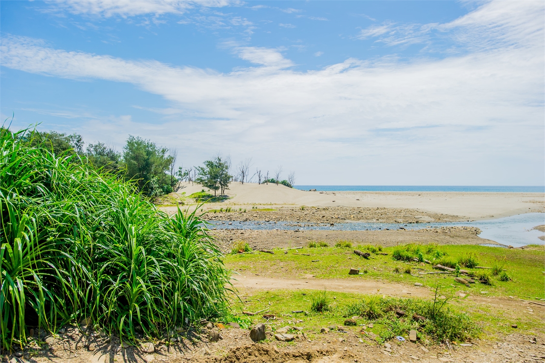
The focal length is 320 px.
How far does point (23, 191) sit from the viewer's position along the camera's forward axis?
4.45 metres

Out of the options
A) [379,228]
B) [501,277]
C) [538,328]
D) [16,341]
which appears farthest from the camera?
[379,228]

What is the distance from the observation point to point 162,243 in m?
4.88

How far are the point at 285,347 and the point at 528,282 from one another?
29.5ft

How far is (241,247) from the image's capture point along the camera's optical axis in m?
13.9

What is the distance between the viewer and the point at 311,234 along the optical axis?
21.7 m

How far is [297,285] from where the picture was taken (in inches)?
343

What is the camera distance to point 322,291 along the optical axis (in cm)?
784

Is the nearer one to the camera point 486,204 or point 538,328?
point 538,328

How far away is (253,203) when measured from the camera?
53625 mm

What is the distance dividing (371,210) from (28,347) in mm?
44126

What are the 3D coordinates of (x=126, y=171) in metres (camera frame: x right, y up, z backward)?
(-3.04, 0.22, -6.73)

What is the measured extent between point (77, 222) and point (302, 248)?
11.6 m

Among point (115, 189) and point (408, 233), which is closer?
point (115, 189)

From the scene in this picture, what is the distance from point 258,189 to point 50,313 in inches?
2349

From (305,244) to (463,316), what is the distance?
437 inches

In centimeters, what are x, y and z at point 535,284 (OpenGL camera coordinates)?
(773, -303, -949)

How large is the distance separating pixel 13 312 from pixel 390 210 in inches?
1819

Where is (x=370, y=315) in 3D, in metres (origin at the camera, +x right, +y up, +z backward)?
(1.83, -2.50, -6.02)

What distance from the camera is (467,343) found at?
17.5 ft

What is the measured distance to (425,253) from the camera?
45.6 feet

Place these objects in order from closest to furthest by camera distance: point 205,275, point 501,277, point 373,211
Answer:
point 205,275 → point 501,277 → point 373,211

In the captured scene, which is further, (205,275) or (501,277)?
(501,277)
